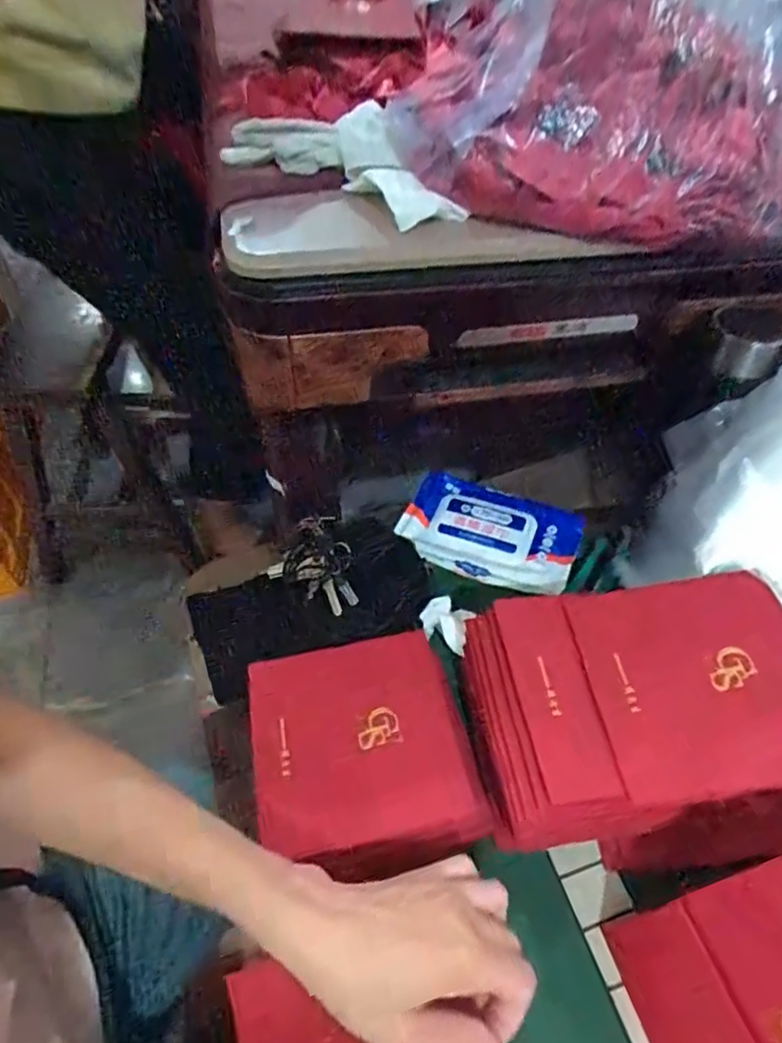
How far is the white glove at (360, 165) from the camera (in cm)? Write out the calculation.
Edges: (233, 127), (468, 217)
Real span ≈ 18.3 cm
Span in pixels = sqrt((468 - 233)^2 + (217 - 127)^2) = 252 px
Focal length ≈ 590 px
Distance from the camera = focal length * real span / span in pixels = 590 * 18.3 / 252 = 42.8 cm
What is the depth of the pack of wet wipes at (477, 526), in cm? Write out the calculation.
Edges: (405, 509), (574, 562)
Real span ≈ 16.8 cm
Span in pixels = sqrt((574 - 405)^2 + (562 - 509)^2) = 177 px
Distance from the camera = focal length * real span / span in pixels = 590 * 16.8 / 177 = 56.0 cm
